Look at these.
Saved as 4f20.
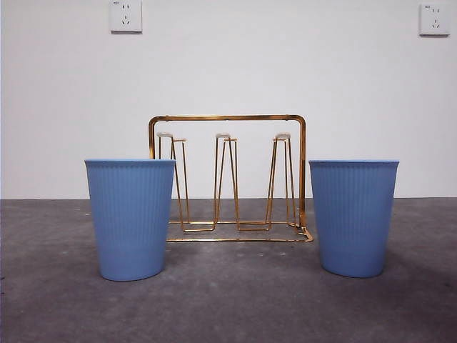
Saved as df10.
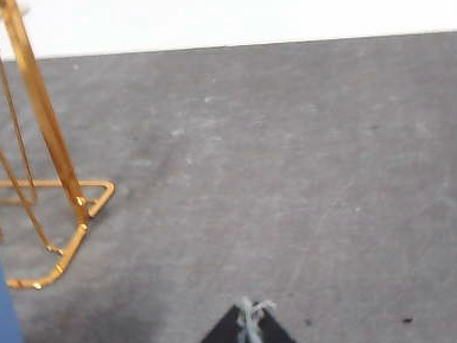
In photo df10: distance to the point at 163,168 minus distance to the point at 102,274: 4.6 inches
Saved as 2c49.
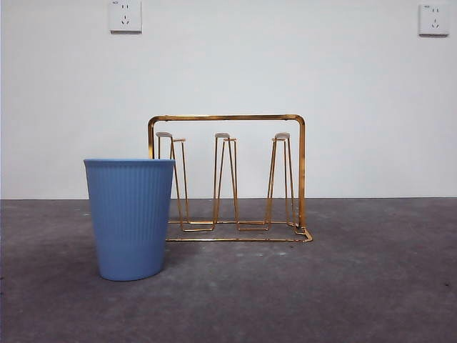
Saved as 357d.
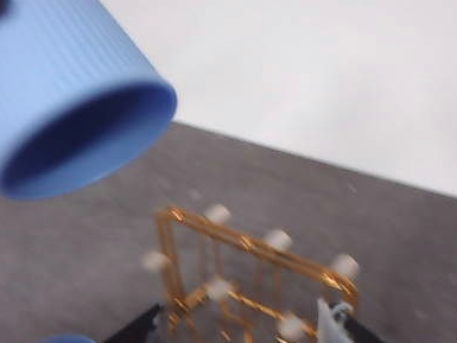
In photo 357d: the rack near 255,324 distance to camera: 25.1 inches
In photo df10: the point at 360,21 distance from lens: 28.1 inches
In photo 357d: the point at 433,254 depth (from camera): 28.3 inches
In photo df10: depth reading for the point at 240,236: 14.2 inches
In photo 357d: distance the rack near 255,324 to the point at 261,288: 2.4 inches
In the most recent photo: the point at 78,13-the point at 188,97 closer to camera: the point at 78,13
